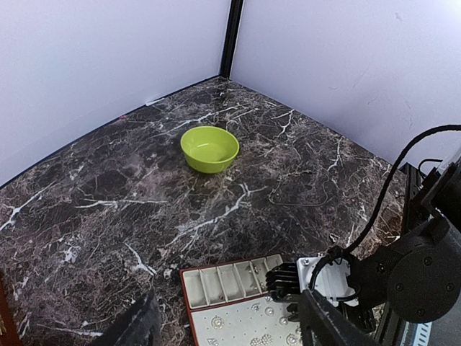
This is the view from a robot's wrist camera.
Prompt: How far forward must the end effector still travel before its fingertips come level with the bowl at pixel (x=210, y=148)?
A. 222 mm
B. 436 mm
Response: B

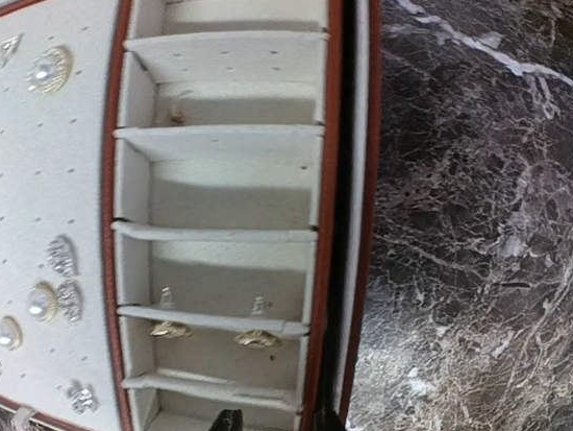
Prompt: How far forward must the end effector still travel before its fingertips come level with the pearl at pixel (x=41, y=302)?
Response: 15 mm

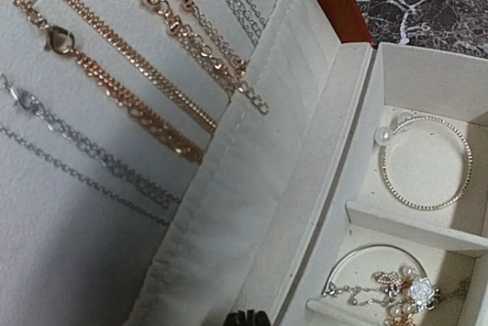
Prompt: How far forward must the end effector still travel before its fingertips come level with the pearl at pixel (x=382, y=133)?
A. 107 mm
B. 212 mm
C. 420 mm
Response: A

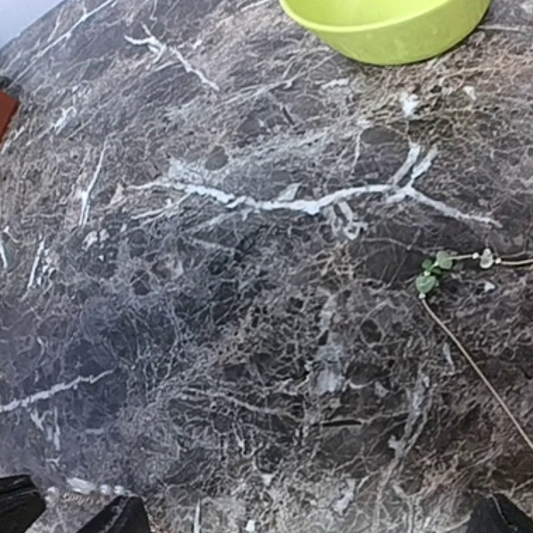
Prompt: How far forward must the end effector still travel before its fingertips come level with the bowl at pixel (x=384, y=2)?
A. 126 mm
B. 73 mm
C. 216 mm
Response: C

